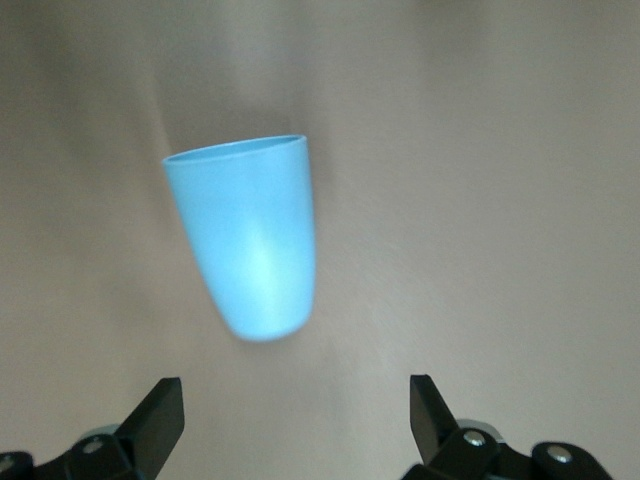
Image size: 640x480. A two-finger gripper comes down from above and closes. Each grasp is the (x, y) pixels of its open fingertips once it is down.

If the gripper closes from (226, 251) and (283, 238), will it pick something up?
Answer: No

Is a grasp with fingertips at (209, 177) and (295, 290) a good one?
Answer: No

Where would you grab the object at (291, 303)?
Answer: [[180, 257], [329, 232]]

